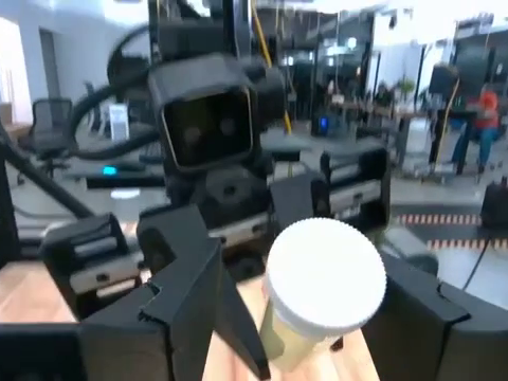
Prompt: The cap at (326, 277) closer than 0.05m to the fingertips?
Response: yes

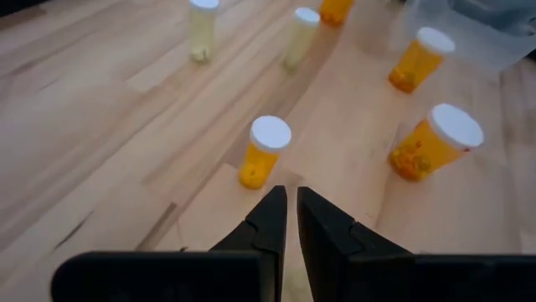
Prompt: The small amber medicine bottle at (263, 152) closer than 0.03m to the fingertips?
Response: no

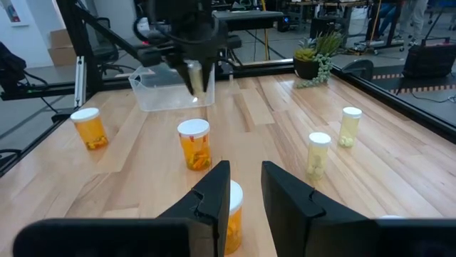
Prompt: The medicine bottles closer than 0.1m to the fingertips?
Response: no

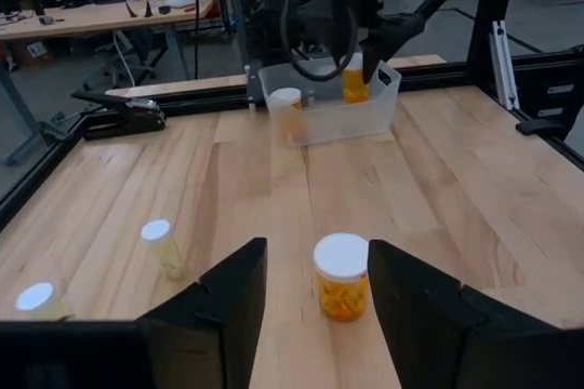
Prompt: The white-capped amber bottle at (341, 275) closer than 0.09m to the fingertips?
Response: no

